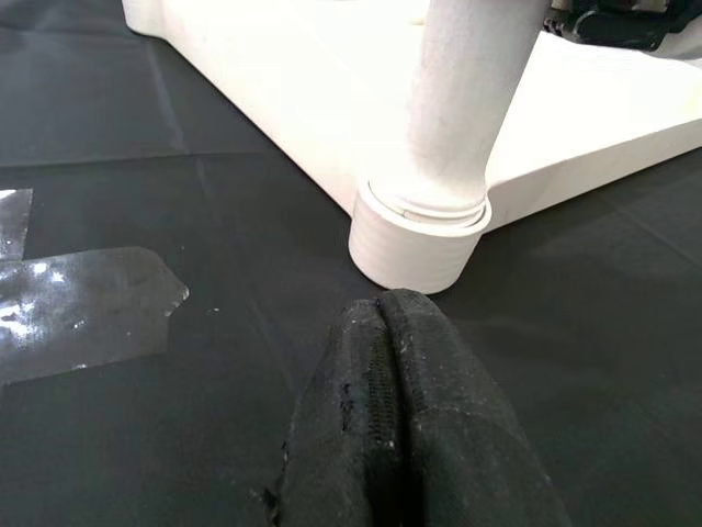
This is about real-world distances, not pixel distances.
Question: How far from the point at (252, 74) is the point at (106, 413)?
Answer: The Euclidean distance from the point at (106, 413) to the point at (252, 74) measures 207 millimeters.

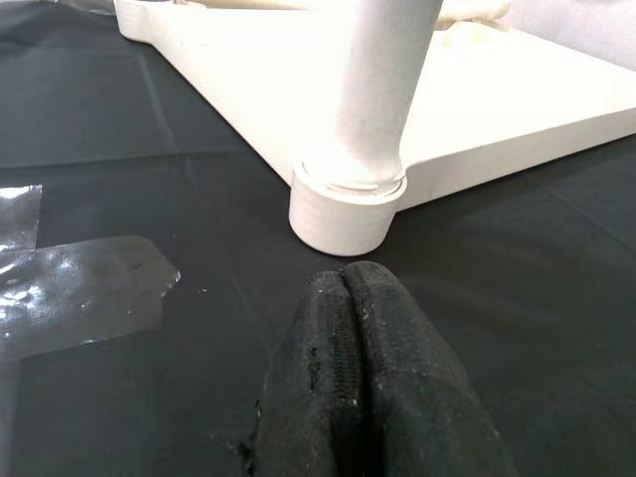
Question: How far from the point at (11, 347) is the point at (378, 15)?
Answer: The Euclidean distance from the point at (378, 15) to the point at (11, 347) measures 167 millimeters.

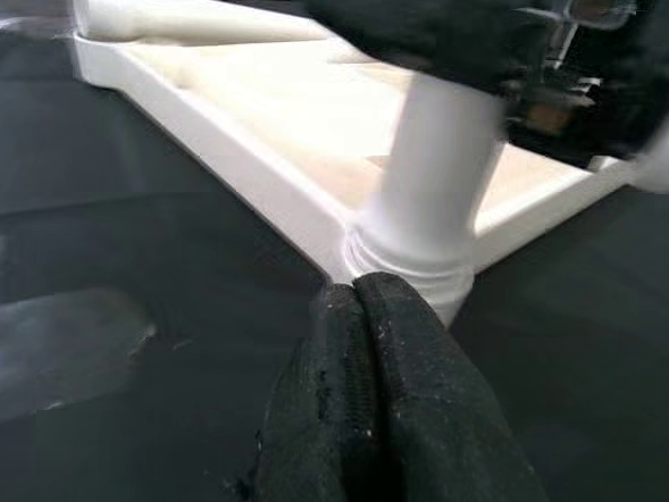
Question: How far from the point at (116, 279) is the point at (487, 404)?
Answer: The Euclidean distance from the point at (487, 404) to the point at (116, 279) measures 184 millimeters.

